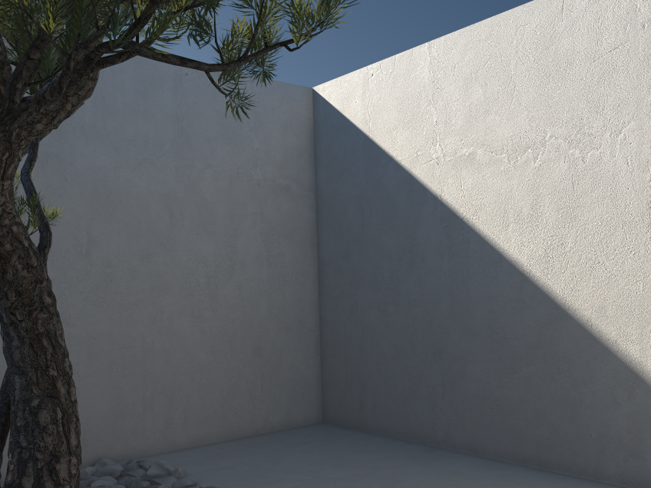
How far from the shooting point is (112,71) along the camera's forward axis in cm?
455

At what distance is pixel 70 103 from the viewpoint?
4.03ft

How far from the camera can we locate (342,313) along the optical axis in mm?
5337

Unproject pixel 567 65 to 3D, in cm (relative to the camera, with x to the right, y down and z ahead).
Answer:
(136, -100, 394)

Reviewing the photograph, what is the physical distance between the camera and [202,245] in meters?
4.90

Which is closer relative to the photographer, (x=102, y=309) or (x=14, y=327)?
(x=14, y=327)

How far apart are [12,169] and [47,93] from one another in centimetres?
66

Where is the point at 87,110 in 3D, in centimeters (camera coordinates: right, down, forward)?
(-155, -87, 443)

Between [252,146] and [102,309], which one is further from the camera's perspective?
[252,146]

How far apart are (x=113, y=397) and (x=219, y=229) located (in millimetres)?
1418

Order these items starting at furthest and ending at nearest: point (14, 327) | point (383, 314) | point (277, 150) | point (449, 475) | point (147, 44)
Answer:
point (277, 150) → point (383, 314) → point (449, 475) → point (14, 327) → point (147, 44)

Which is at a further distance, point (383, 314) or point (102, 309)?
point (383, 314)

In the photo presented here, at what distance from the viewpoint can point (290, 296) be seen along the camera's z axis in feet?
17.7

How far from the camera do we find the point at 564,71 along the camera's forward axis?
3.95 m

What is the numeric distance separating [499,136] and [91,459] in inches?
130

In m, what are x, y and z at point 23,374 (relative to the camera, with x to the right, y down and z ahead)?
(-0.61, 0.26, 1.33)

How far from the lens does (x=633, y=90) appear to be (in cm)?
365

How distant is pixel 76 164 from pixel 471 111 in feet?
8.39

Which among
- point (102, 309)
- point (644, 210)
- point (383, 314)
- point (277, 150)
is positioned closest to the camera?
point (644, 210)

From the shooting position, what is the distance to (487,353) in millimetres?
4296

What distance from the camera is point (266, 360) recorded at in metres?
5.19

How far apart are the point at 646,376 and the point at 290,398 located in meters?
2.68

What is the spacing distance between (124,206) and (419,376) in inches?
91.7
